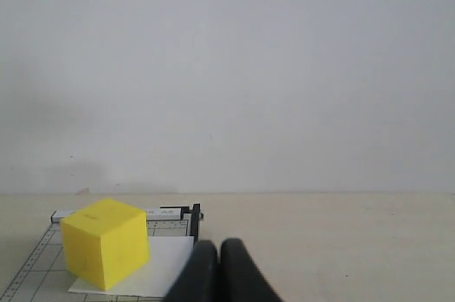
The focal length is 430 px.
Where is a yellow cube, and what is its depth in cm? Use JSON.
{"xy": [106, 240], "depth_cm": 40.2}
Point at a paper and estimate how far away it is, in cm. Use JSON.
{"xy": [159, 270], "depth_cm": 44.5}
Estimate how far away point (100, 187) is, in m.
0.70
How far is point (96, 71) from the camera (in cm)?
63.3
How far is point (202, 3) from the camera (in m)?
0.60
